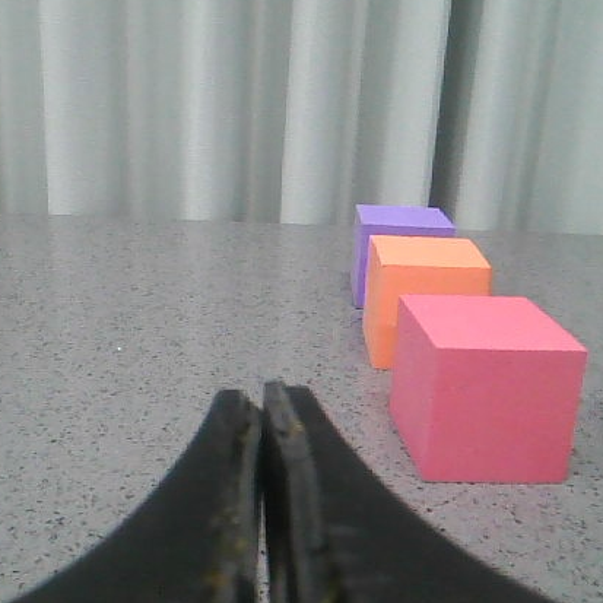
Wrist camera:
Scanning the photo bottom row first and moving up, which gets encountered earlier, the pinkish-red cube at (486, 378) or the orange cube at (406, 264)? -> The pinkish-red cube
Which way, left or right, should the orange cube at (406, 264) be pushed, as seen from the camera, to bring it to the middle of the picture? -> Left
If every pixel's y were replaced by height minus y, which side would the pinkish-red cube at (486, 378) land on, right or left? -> Right
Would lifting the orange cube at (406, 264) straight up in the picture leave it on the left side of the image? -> No
